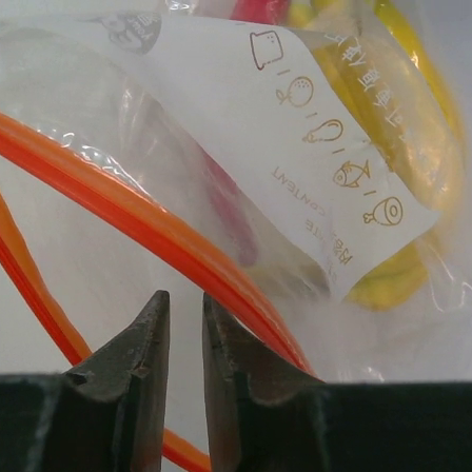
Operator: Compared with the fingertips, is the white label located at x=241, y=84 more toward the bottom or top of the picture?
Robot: The white label located at x=241, y=84 is nearer the top of the picture than the fingertips.
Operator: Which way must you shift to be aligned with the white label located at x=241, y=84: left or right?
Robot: Right, that's it.
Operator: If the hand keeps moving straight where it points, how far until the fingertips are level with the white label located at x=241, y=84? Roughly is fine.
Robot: 0.03 metres or so.
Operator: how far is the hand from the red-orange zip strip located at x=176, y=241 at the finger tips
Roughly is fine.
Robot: Estimated at 0.05 metres.
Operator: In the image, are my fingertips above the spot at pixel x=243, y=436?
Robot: Yes.
